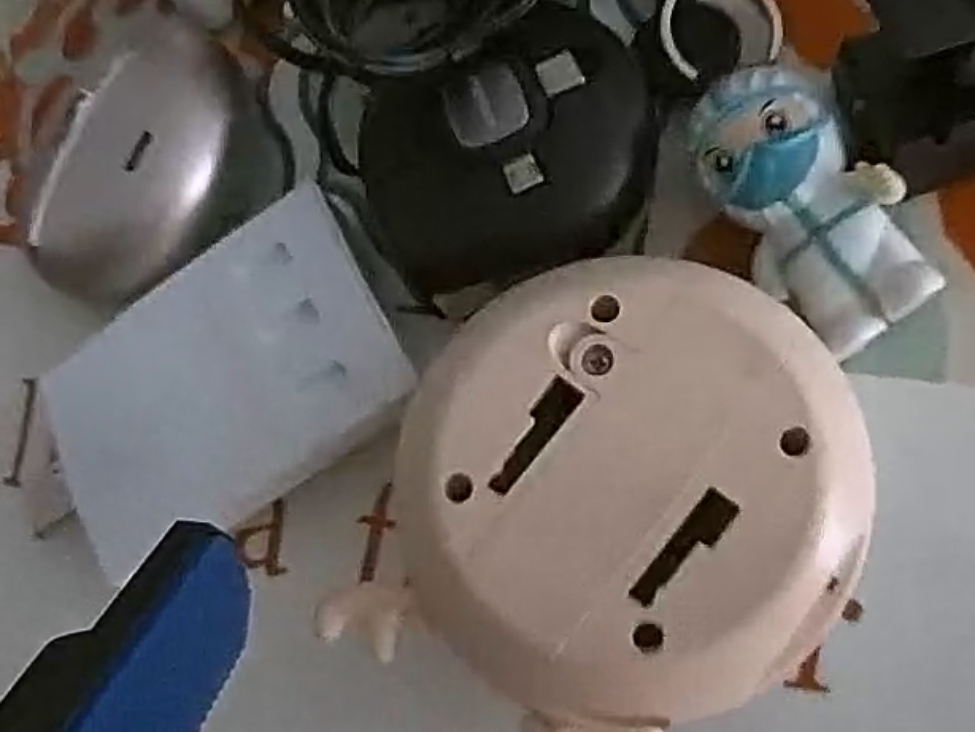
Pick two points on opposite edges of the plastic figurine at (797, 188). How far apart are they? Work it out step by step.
Actual size ≈ 4.9 cm
Endpoints: (720, 79), (892, 323)
Size in pixels = √((892 - 720)² + (323 - 79)²) = 299 px
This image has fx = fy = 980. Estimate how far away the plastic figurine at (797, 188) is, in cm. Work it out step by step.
Distance = focal length · actual size / size in pixels = 980 · 4.9 / 299 = 16.1 cm
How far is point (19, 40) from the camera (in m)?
0.232
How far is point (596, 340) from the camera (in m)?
0.141
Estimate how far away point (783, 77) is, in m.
0.162
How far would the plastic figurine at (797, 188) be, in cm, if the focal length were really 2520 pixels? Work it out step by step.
Distance = focal length · actual size / size in pixels = 2520 · 4.9 / 299 = 41.3 cm
